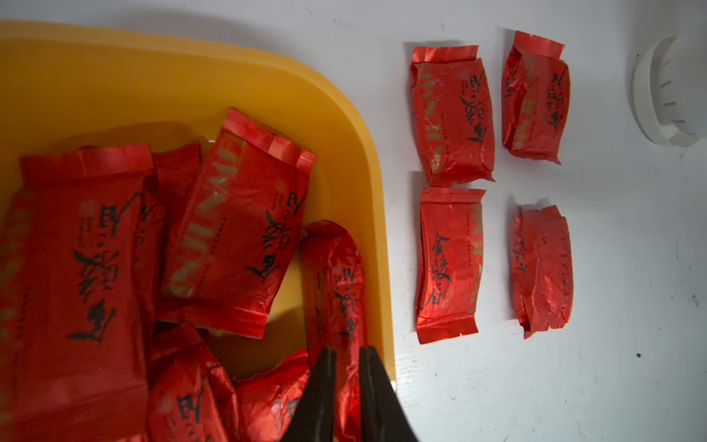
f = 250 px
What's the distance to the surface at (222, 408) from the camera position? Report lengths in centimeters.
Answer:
11.4 centimeters.
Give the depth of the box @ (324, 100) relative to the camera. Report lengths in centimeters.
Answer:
10.7 centimeters.
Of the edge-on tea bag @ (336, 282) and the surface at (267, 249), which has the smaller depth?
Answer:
The edge-on tea bag @ (336, 282).
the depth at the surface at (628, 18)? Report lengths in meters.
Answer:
0.283 meters.
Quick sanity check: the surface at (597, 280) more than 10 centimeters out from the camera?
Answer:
Yes.
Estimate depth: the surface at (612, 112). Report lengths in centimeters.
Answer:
26.8 centimeters.
